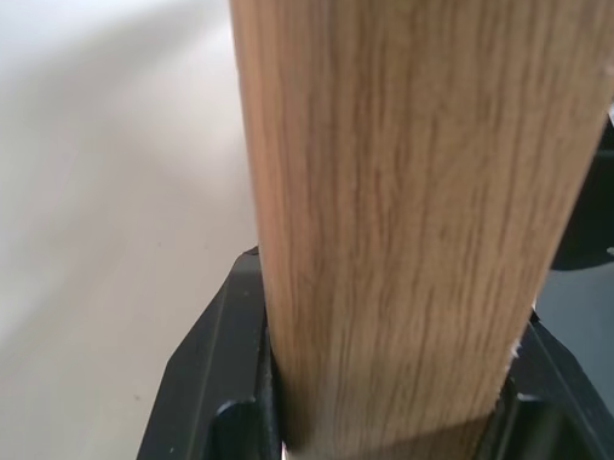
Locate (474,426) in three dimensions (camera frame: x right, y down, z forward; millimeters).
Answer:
(22, 26, 64)

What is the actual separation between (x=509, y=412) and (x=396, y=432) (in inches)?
0.58

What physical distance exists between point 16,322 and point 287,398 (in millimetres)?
106

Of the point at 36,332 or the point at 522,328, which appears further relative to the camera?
the point at 36,332

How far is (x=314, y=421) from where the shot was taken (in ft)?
0.216

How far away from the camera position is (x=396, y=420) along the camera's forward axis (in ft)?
0.207

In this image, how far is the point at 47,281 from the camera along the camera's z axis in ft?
0.480

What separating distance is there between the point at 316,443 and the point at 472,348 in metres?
0.027

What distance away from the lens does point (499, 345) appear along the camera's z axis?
0.190 feet

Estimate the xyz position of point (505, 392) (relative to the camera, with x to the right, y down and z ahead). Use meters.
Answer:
(0.025, 0.021, 0.061)

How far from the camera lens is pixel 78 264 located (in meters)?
0.153

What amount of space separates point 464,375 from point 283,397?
0.025m

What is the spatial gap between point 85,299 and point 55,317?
0.033 feet

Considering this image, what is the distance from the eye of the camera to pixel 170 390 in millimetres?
60

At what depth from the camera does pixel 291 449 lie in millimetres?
73

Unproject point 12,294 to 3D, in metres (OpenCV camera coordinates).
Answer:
(-0.086, 0.019, 0.139)

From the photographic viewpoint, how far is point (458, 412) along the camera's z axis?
63 millimetres

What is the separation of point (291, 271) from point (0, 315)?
11.8 centimetres

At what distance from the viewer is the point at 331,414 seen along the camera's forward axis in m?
0.064

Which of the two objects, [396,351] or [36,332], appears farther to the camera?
[36,332]
